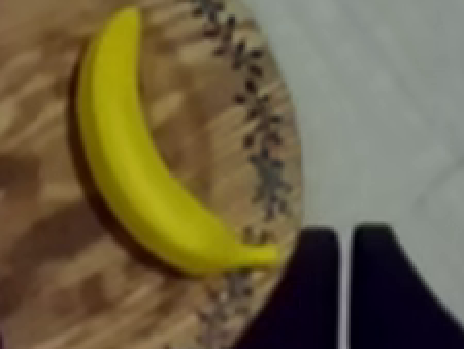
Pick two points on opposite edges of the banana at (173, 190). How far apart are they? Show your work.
Real span ≈ 13.5 cm
Edges: (87, 51), (223, 271)
Span in the image = √((223 - 87)² + (271 - 51)²) = 259 px
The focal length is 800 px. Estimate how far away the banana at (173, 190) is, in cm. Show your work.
Depth = focal length · real span / span in the image = 800 · 13.5 / 259 = 41.7 cm
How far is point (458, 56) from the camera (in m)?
0.55
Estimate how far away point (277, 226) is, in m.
0.44
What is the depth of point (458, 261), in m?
0.48
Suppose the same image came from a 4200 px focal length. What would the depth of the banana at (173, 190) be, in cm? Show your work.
Depth = focal length · real span / span in the image = 4200 · 13.5 / 259 = 218.9 cm
